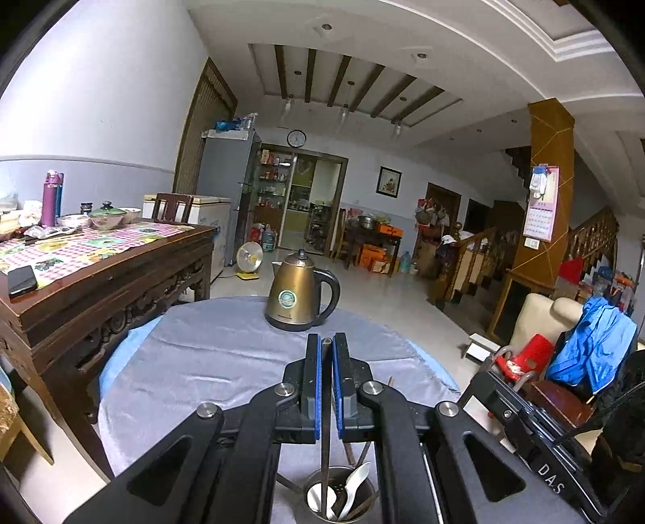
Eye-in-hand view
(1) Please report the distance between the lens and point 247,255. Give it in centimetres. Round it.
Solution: 270 cm.
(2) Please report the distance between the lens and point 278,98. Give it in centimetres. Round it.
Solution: 334 cm.
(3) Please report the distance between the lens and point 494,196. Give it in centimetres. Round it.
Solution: 480 cm.
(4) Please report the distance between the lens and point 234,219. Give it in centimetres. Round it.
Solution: 289 cm.
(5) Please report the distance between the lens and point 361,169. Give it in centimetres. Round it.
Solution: 455 cm.
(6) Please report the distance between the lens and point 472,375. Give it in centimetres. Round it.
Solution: 161 cm.
